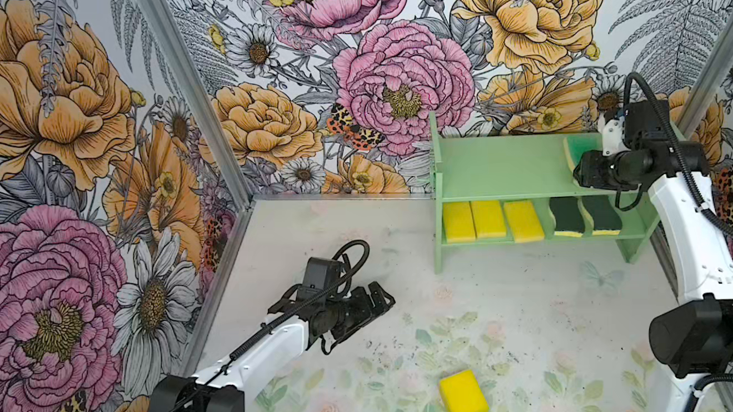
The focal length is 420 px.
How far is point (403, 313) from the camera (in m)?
0.999
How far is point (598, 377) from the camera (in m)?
0.899
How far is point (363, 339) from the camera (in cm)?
94.8
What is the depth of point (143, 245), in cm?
83.8
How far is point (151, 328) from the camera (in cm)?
86.2
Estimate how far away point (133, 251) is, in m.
0.811
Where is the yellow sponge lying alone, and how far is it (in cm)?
(465, 403), 82.3 cm
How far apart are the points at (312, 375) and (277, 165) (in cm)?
61.9
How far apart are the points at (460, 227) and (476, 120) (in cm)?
30.5
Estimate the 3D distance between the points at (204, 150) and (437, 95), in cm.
61.1
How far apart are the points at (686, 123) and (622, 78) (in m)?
0.221
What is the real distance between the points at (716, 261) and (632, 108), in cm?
27.8
